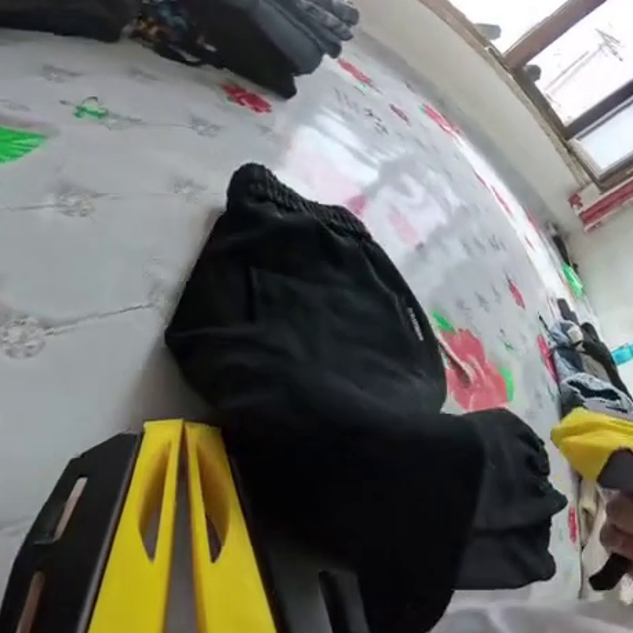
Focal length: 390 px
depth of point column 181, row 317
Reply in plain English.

I'd estimate 28.2 centimeters.

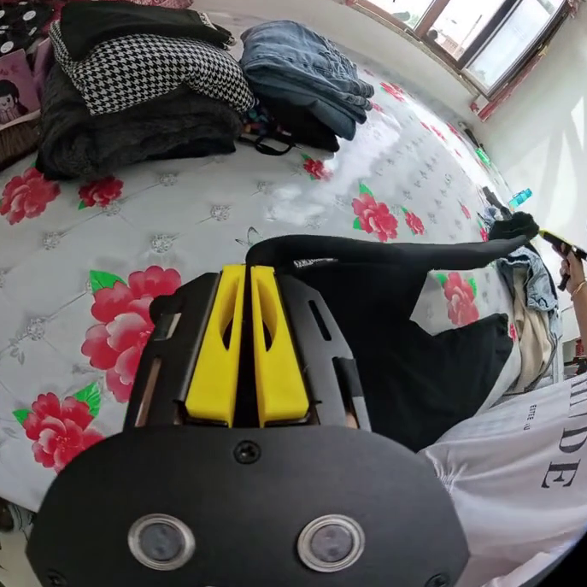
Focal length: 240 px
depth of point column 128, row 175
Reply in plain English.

I'd estimate 33.1 centimeters.

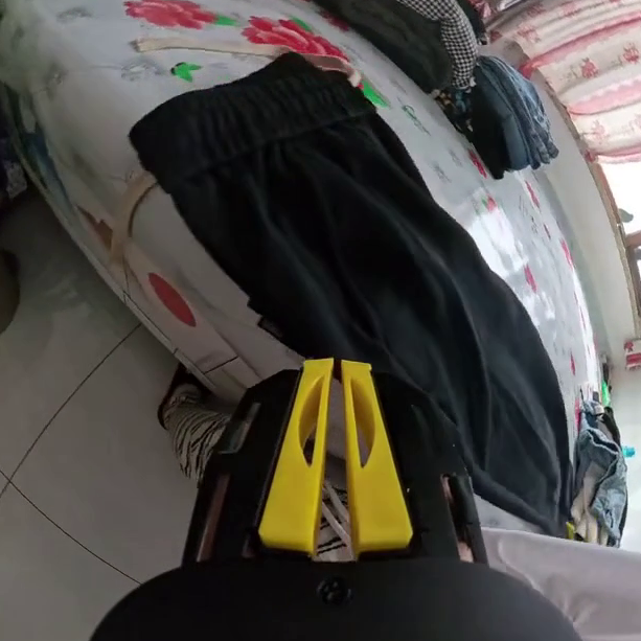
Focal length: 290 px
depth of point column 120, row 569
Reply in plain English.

I'd estimate 55.0 centimeters.

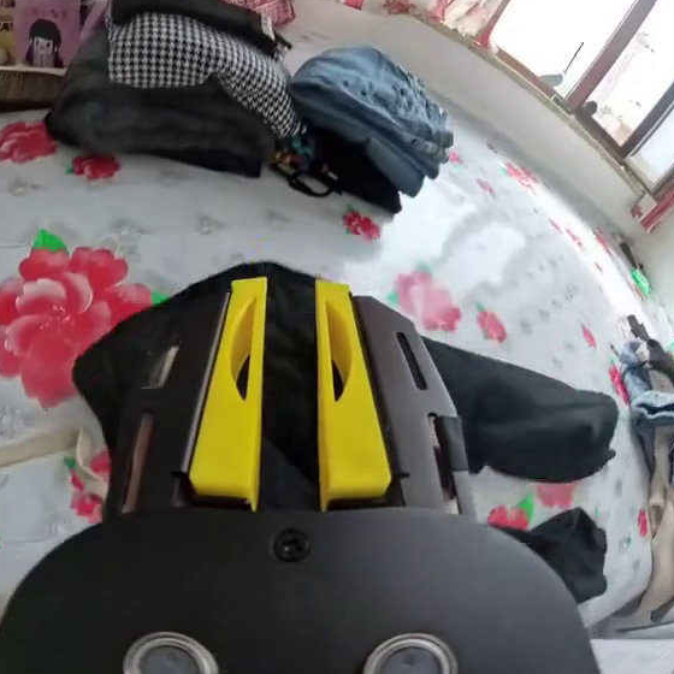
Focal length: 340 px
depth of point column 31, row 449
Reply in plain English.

I'd estimate 22.7 centimeters.

